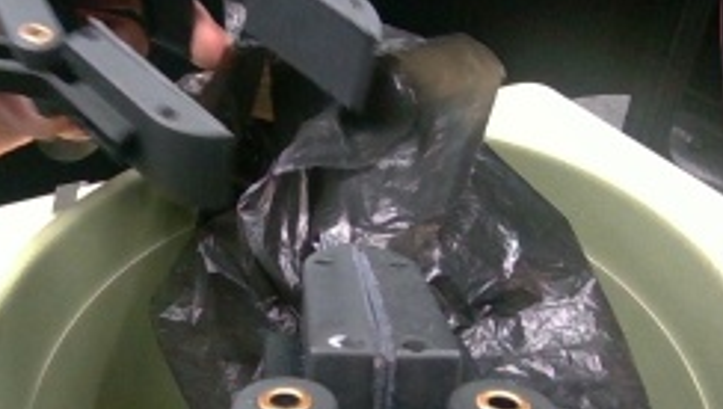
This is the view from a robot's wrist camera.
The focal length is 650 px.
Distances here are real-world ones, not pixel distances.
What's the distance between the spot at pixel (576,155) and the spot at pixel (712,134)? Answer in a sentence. A string stretched from the spot at pixel (576,155) to the spot at pixel (712,134) would measure 161.2 cm.
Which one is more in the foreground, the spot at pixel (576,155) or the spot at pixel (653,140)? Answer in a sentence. Of the spot at pixel (653,140) and the spot at pixel (576,155), the one nearer the lens is the spot at pixel (576,155).
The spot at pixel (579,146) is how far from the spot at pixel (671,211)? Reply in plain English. Straight-line distance, the spot at pixel (671,211) to the spot at pixel (579,146): 43.3 cm.
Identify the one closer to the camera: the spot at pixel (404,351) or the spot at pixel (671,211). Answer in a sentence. Of the spot at pixel (404,351) and the spot at pixel (671,211), nearest the camera position is the spot at pixel (404,351).
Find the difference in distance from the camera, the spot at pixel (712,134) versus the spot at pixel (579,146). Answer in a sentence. The distance from the camera to the spot at pixel (712,134) minus the distance to the spot at pixel (579,146) comes out to 102.3 cm.
